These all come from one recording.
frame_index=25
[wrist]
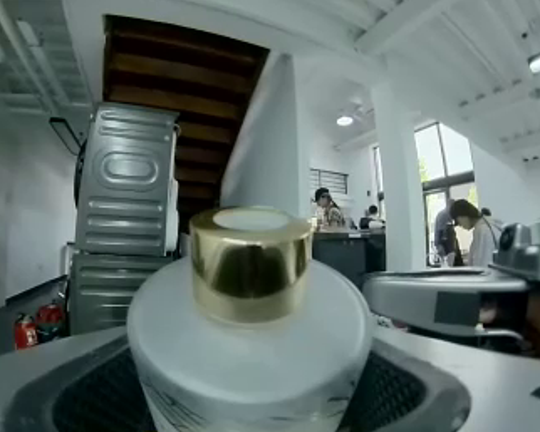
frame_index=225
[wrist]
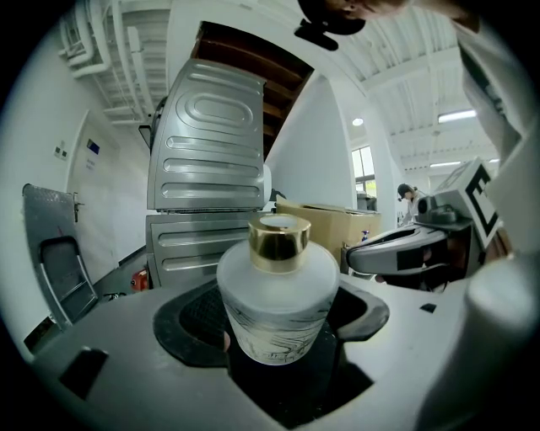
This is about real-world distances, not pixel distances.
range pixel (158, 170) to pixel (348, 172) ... 122 cm
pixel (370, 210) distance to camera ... 154 cm
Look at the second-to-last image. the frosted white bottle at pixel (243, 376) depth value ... 7 cm
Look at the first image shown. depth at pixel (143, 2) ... 110 cm
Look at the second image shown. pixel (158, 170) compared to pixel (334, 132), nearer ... pixel (158, 170)
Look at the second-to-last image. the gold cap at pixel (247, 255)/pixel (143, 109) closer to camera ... the gold cap at pixel (247, 255)
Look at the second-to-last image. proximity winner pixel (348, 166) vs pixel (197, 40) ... pixel (197, 40)
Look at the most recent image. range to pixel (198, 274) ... 42 cm
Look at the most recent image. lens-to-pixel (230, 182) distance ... 49 cm
